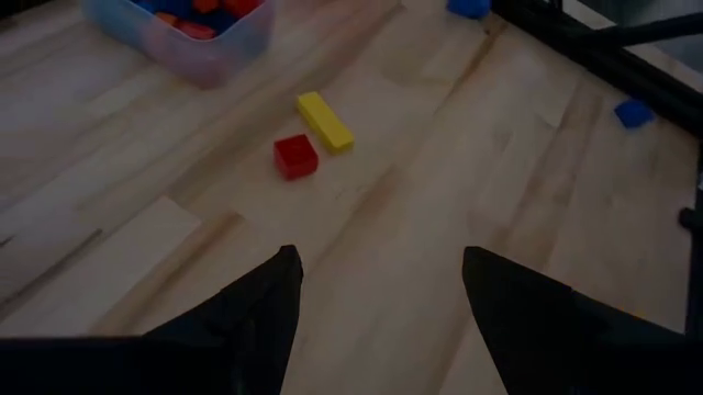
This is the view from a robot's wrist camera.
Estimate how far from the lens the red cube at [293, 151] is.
32.1cm.
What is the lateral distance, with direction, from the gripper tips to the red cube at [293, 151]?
Left: 6.5cm.
